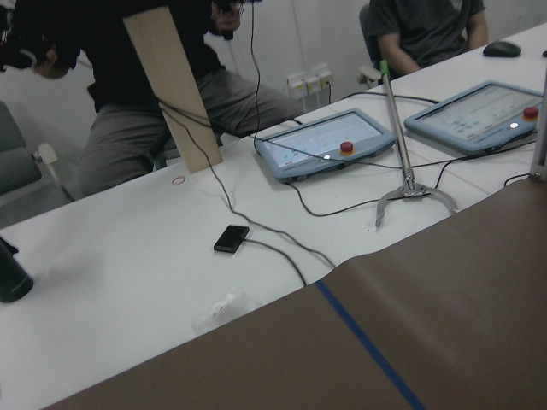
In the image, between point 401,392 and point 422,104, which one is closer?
point 401,392

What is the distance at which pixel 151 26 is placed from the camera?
2.478 feet

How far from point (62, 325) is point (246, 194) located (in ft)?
1.260

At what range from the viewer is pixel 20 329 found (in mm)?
608

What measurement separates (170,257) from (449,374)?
1.516 ft

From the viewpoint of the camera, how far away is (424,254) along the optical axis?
0.486m

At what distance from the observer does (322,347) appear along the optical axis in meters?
0.418

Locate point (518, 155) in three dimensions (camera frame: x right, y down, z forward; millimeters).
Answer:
(440, -91, 711)

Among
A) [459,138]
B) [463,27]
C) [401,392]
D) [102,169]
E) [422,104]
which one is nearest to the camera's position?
[401,392]

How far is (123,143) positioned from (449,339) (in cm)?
99.0

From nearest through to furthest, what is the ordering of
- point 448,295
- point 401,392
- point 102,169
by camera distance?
point 401,392, point 448,295, point 102,169

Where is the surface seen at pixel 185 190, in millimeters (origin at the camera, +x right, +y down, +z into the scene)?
(-188, -35, 841)

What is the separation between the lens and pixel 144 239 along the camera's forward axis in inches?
28.82

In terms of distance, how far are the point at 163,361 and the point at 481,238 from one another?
0.403 metres

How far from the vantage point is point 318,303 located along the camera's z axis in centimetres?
46.2

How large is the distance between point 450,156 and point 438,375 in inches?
19.20

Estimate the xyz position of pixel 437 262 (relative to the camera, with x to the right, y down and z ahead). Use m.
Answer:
(0.195, 0.067, 0.472)

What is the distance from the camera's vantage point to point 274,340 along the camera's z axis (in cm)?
43.5

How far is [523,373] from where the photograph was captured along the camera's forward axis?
360 millimetres

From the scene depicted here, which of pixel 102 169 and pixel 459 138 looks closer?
pixel 459 138

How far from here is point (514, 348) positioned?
0.378 meters

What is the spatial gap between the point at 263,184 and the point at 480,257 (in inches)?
17.41

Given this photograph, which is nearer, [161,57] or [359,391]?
[359,391]
